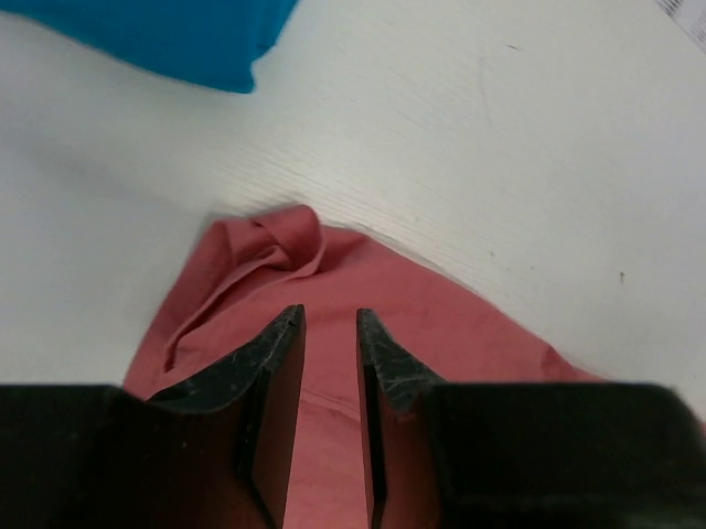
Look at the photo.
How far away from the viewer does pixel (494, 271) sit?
about 298 millimetres
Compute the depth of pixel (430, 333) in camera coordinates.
about 289 millimetres
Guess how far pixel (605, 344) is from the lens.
about 348 millimetres
